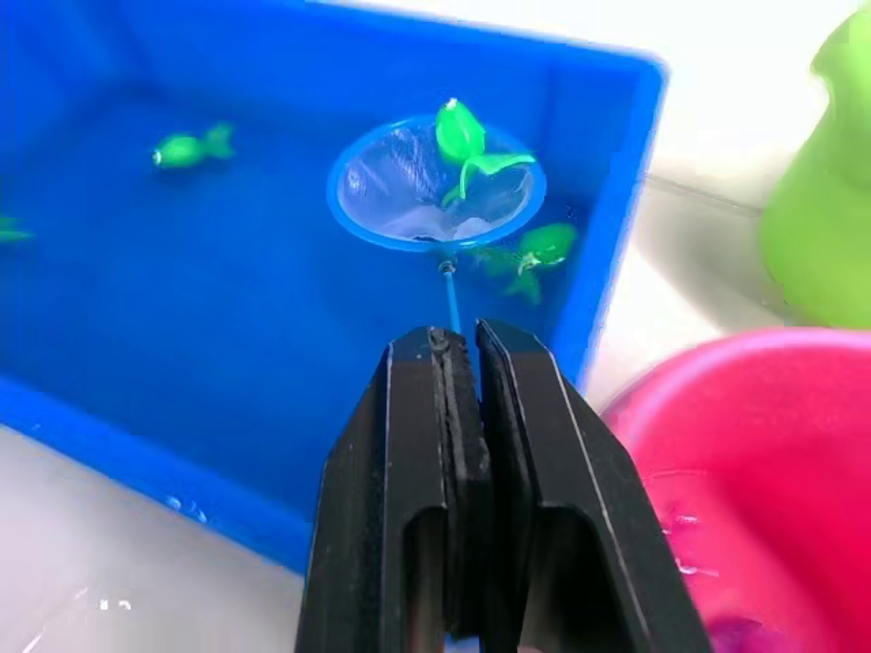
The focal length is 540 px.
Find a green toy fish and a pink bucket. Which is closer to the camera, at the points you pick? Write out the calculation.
Green toy fish: pixel (180, 150), depth ≈ 24.3 cm
Pink bucket: pixel (764, 388), depth ≈ 13.3 cm
Compare the depths: 13.3 < 24.3
Closer: pink bucket
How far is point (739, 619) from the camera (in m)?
0.15
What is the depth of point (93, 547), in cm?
18.1
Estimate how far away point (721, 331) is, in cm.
21.3
